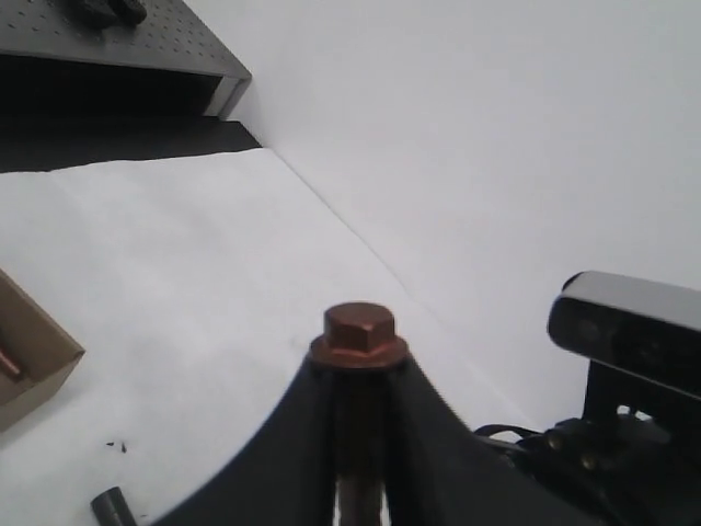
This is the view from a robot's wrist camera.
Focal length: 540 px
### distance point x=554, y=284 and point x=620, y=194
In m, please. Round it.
~0.13 metres

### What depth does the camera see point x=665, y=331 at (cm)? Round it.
~19 centimetres

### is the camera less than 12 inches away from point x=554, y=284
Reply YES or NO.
NO

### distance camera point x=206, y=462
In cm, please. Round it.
~41 centimetres

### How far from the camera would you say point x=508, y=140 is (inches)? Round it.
~26 inches

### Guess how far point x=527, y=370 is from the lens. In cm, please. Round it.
~71 centimetres

